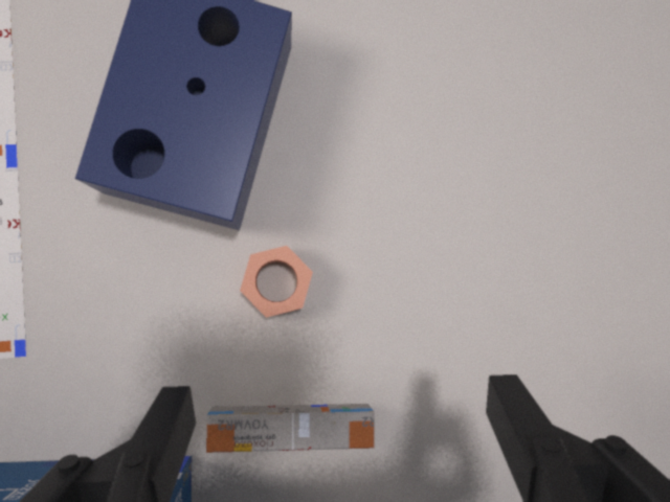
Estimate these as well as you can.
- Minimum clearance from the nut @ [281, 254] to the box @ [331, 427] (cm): 3.7 cm
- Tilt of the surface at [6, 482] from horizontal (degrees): 90°
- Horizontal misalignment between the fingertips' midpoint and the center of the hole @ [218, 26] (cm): 13.6 cm
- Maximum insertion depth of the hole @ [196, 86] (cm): 1.2 cm
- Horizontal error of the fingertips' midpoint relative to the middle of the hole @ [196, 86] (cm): 11.7 cm
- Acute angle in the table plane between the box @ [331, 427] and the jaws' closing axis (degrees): 2°
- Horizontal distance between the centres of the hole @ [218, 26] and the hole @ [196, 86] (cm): 2.4 cm
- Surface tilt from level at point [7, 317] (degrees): 0°
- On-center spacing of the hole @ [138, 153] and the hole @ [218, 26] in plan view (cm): 5.6 cm
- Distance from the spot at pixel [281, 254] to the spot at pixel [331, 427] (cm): 7.0 cm
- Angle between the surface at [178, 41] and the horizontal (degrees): 0°
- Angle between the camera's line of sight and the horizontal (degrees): 83°
